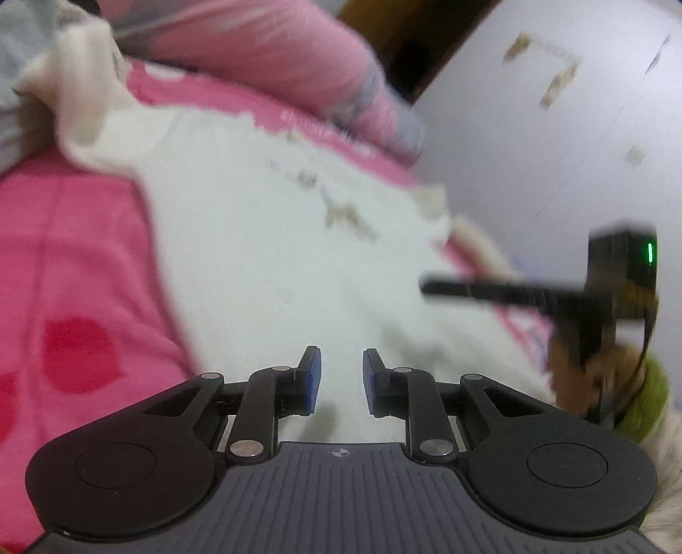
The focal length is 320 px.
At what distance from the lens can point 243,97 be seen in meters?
0.632

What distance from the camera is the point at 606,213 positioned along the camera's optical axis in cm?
113.8

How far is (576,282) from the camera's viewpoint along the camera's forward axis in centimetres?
124.5

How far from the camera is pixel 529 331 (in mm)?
634

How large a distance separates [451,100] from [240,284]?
213.6 cm

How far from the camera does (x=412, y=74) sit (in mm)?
2084

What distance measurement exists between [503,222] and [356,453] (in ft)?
5.725

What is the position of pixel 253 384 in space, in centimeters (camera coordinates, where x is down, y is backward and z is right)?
(3.3, -9.3, -2.7)

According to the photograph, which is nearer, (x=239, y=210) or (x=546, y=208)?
(x=239, y=210)

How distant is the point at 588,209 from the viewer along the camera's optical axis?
1210mm

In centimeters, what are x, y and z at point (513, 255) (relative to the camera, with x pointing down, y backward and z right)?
(-11.1, -149.6, 88.3)

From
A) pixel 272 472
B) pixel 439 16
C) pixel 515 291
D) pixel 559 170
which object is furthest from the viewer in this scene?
pixel 439 16

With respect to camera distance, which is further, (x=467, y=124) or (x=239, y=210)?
(x=467, y=124)

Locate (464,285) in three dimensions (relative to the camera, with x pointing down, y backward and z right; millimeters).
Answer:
(6, -209, 83)

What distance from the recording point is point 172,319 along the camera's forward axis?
16.6cm

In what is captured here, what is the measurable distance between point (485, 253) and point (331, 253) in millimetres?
500

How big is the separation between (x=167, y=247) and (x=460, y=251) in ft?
2.186

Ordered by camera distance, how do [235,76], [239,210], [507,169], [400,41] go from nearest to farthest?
[239,210] < [235,76] < [507,169] < [400,41]

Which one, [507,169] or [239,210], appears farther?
[507,169]

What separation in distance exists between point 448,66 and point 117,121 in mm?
2298

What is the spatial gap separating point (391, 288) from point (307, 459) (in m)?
0.288

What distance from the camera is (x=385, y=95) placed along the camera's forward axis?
1012mm

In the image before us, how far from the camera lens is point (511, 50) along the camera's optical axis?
1483 millimetres
